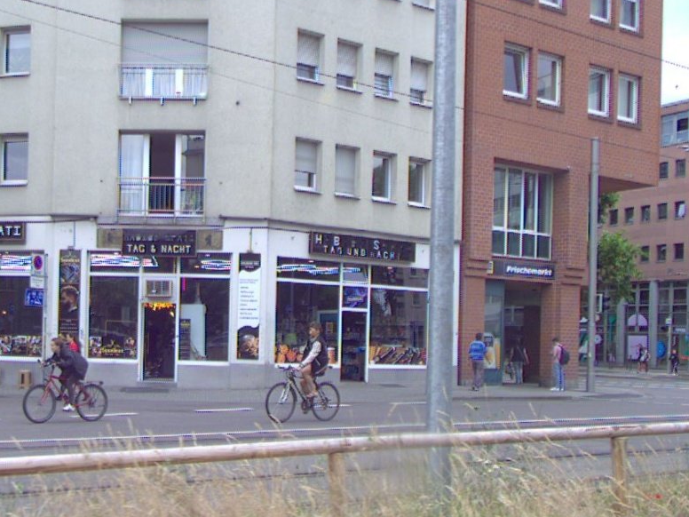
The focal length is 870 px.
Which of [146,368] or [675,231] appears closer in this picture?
[146,368]

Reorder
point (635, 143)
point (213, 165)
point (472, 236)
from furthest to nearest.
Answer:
point (635, 143) > point (472, 236) > point (213, 165)

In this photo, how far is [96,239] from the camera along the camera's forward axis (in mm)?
23566

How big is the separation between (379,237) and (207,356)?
6543 millimetres

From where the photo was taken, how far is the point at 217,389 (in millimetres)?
21898

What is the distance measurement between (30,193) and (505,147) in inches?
621

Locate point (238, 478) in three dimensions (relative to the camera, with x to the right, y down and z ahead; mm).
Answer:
(-701, 1402, 5708)

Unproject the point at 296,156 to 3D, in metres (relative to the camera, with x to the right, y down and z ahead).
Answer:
(-1.45, -2.79, 25.57)

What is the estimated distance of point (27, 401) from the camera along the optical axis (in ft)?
56.7

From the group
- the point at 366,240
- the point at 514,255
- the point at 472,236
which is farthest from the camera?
the point at 514,255

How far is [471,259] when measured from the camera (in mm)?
29967

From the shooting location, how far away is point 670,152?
76.1 meters

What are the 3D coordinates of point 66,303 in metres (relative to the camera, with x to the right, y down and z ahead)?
(-7.67, 1.14, 23.28)

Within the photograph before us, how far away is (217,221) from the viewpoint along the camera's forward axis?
2406cm

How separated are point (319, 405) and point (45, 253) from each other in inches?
422

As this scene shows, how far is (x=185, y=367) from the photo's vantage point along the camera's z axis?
23743mm

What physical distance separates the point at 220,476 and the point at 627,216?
76.6 meters

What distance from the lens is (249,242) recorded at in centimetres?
2414

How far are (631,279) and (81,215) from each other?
62.4 m

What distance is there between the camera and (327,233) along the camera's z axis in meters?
25.8

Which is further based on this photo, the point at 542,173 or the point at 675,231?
the point at 675,231

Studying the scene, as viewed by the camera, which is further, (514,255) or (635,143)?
(635,143)

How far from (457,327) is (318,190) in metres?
7.07
